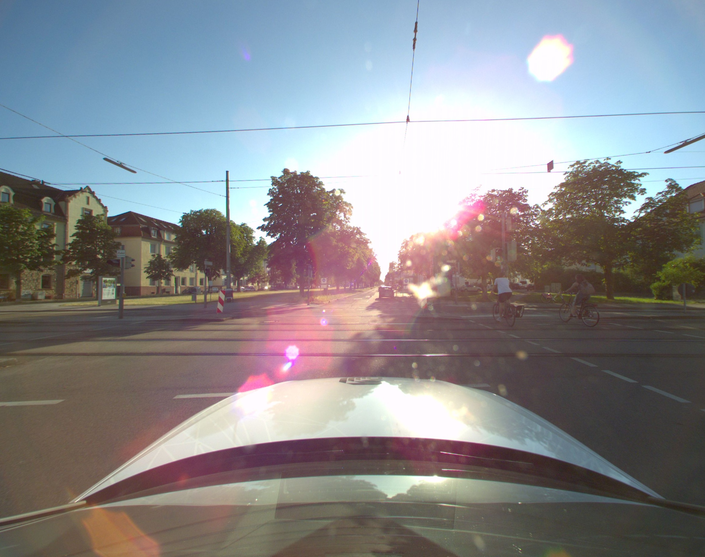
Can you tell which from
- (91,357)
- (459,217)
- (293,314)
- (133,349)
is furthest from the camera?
(459,217)

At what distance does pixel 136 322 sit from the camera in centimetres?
1080

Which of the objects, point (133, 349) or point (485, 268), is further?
point (485, 268)

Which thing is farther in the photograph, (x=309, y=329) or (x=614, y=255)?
(x=614, y=255)

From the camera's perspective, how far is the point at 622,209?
22116 millimetres

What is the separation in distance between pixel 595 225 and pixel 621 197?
9.75 ft

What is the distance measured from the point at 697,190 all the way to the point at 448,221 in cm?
2971

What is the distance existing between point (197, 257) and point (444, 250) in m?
41.8

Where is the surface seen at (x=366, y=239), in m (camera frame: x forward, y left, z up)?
(37.38, -1.25, 5.26)

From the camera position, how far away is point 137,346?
6.50m

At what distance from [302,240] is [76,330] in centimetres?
1642

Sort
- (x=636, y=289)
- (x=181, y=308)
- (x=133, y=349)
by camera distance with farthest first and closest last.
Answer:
1. (x=636, y=289)
2. (x=181, y=308)
3. (x=133, y=349)

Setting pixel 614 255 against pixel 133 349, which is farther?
pixel 614 255

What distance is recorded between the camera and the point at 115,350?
601 centimetres

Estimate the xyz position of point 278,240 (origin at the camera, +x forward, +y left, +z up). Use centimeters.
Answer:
(2595, 776, 357)

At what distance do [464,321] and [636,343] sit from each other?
468cm

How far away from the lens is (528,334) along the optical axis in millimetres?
7367

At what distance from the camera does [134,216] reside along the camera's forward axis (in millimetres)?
54741

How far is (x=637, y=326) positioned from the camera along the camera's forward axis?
339 inches

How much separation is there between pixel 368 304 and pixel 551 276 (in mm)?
36054

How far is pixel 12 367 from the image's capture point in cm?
476

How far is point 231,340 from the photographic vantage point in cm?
713

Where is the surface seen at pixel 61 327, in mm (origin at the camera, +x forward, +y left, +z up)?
(9849, 11066, -1871)
